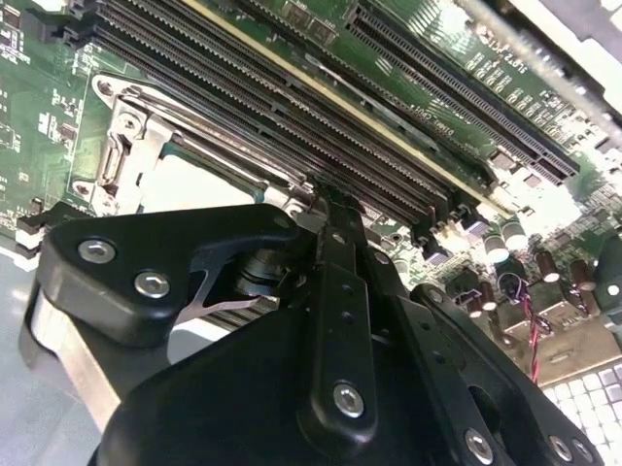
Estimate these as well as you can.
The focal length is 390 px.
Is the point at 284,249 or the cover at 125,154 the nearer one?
the point at 284,249
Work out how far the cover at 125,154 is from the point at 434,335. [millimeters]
approx. 128 mm
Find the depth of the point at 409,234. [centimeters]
approx. 16.5 cm
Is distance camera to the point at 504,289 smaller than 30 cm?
yes
